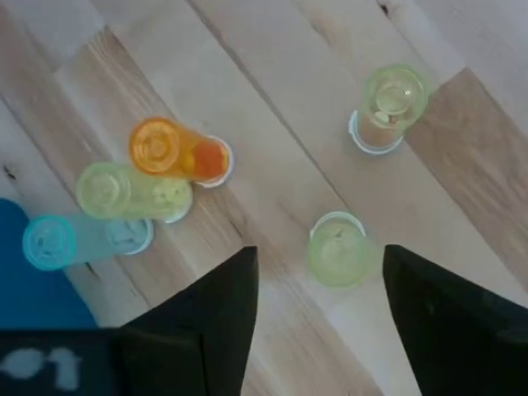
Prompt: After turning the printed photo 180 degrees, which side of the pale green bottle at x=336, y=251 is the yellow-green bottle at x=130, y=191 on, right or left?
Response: Right.

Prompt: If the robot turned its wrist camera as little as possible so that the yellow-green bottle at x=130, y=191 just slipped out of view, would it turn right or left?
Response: Right.

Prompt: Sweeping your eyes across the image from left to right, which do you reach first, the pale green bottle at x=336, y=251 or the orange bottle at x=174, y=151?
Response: The orange bottle.

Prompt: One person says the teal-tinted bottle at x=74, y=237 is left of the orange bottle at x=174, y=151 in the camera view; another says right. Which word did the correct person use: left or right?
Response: Left.

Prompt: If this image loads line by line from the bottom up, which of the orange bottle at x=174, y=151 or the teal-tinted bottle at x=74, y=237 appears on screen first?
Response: The teal-tinted bottle.

